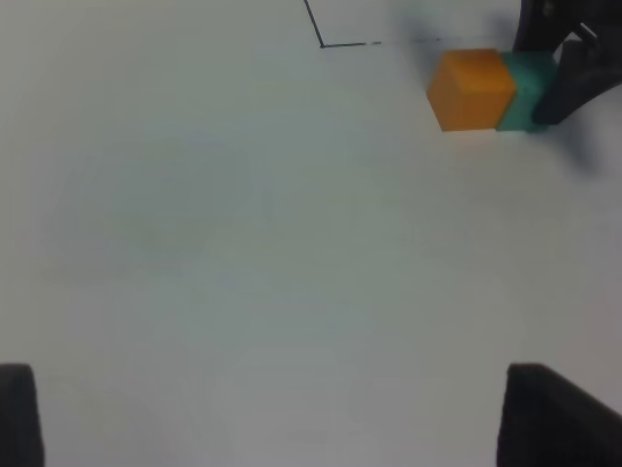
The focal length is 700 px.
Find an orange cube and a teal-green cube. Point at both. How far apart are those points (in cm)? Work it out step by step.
Orange cube: pixel (472, 92), depth ≈ 46.8 cm
Teal-green cube: pixel (531, 68), depth ≈ 47.6 cm
Difference in the image plane ≈ 4.5 cm
Depth difference = 47.6 - 46.8 = 0.8 cm
Straight-line distance = √(difference in the image plane² + depth difference²) = √(4.5² + 0.8²) = 4.6 cm
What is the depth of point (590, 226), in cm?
45.2
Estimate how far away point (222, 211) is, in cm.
43.1
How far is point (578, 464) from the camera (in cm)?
9.0
